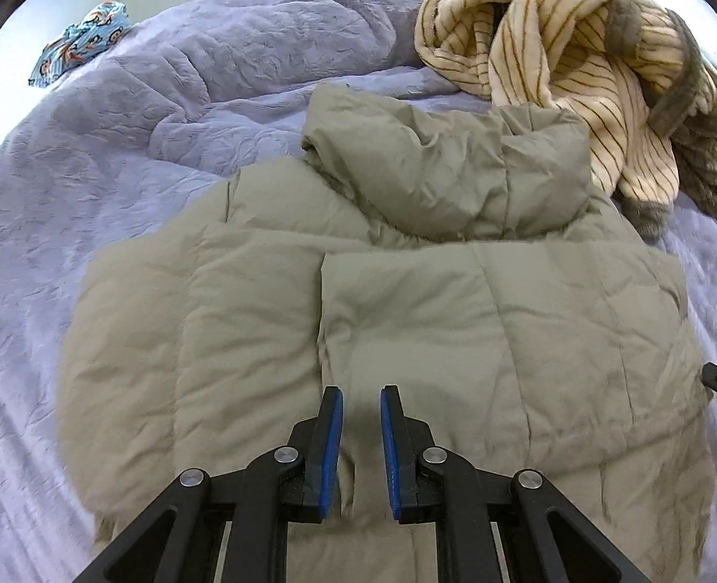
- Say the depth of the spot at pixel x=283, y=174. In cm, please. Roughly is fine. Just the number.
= 19
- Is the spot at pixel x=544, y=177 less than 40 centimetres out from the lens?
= yes
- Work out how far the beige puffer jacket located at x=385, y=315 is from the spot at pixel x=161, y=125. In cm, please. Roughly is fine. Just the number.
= 29
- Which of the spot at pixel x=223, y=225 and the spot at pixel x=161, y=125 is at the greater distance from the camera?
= spot at pixel x=161, y=125
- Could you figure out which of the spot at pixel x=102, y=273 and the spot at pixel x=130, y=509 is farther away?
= spot at pixel x=102, y=273
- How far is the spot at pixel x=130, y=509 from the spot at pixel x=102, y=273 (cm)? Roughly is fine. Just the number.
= 13
